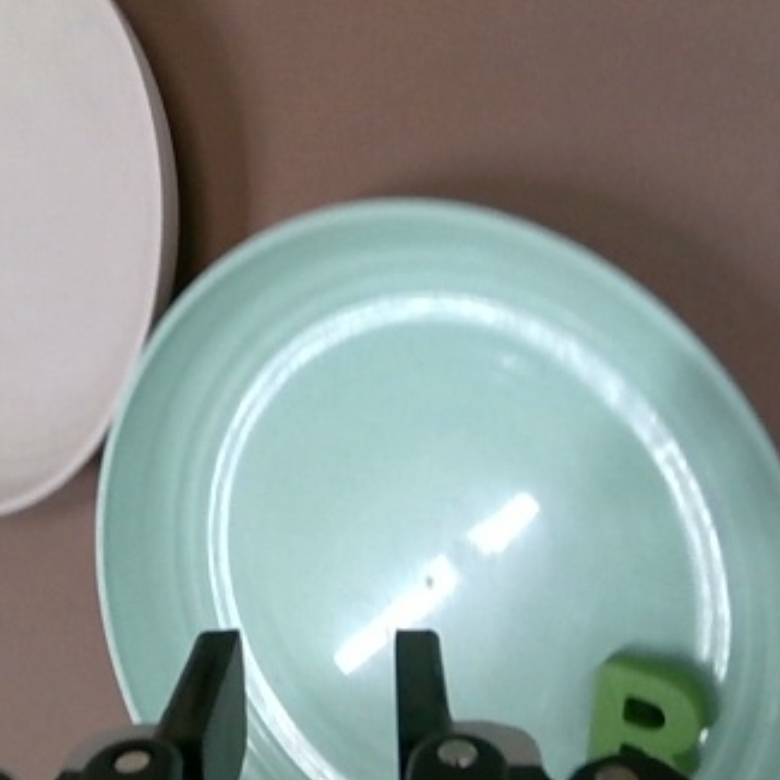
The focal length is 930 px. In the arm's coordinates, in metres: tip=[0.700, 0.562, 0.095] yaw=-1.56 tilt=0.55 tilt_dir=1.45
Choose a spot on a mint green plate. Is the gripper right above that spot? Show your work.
Mint green plate: at (411, 414)
Where the gripper would land: (504, 559)
Offset right in the picture ≈ -0.026 m
Offset up in the picture ≈ 0.035 m
Picture right, in the arm's axes = (cos(yaw), sin(yaw)) = (cos(-1.56), sin(-1.56)) = (0.011, -1.000)
Picture up, in the arm's axes = (-sin(yaw), cos(yaw)) = (1.000, 0.011)
Move = offset right · picture right + offset up · picture up = -0.026 · (0.011, -1.000) + 0.035 · (1.000, 0.011) = (0.035, 0.026) m
Goal = tip + move = (0.700, 0.562) + (0.035, 0.026) = (0.735, 0.588) m
Length of the move = √(0.035² + 0.026²) = 0.044 m
Lined up (within 0.02 m)? 0.044 ≥ 0.02, so no
